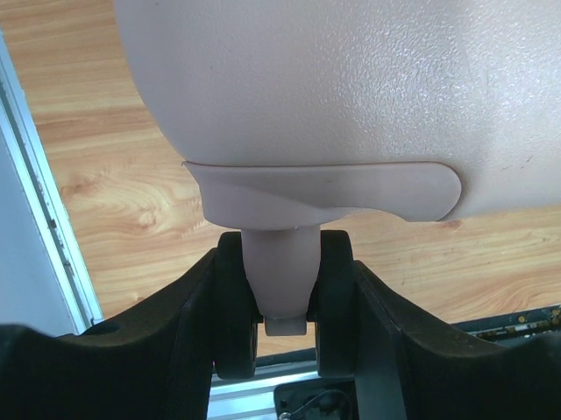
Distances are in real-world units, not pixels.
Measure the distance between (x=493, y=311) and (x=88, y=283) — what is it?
1.338ft

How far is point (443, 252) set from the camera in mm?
363

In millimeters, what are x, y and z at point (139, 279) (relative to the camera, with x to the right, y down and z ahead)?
(-132, 66, 359)

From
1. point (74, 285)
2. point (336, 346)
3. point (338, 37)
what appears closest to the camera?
point (338, 37)

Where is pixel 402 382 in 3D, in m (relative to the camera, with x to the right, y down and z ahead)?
(0.022, 0.032, 0.068)

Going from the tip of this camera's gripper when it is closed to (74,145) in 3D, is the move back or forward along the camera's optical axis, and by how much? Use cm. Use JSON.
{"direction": "forward", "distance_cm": 17.1}

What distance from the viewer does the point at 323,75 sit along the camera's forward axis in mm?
72

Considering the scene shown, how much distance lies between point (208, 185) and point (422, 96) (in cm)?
4.9

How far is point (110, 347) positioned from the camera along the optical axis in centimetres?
4.6

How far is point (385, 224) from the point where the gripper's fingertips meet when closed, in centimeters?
22.3

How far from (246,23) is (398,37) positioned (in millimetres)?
28

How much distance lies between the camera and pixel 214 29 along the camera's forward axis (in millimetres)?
70

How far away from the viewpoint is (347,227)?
351mm

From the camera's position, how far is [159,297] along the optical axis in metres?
0.097

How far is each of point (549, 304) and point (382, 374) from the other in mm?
407

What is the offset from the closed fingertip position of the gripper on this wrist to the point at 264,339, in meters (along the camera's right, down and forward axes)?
(-0.021, 0.113, 0.236)

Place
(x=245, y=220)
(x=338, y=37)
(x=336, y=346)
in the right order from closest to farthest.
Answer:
(x=338, y=37), (x=245, y=220), (x=336, y=346)

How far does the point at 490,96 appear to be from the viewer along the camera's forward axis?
2.76 inches

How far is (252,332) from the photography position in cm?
11.7

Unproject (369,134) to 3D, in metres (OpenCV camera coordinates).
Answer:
(0.018, -0.015, 0.076)

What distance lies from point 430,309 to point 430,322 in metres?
0.333

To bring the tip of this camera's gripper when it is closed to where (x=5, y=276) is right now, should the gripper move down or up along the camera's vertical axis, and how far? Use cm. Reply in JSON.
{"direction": "down", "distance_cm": 3.9}

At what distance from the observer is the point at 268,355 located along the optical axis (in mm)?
393

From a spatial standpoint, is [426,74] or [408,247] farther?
[408,247]

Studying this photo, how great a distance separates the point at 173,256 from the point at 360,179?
301mm

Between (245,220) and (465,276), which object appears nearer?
(245,220)

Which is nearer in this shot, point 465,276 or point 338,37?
point 338,37
